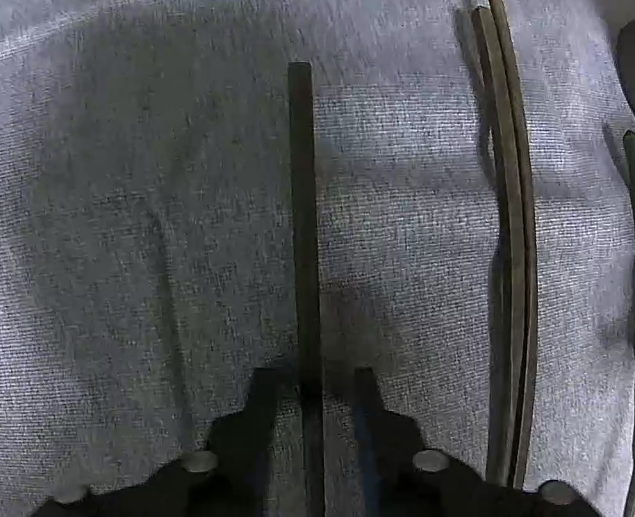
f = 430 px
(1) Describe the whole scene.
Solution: A wrist or gripper camera looks down at a wrinkled grey cloth in dim light. Long, thin dark strips lie on it, one near the middle and a pair side by side to the right, with more dark objects cut off at the right edge. Black gripper fingers reach in from the bottom, on either side of the middle strip.
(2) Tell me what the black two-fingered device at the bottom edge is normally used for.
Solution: Gripping and picking up objects
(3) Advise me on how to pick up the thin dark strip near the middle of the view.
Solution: Pinch it gently across its narrow width
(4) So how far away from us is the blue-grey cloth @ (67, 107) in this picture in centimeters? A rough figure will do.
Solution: 11cm.
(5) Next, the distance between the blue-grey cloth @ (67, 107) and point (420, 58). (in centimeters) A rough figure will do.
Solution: 12cm
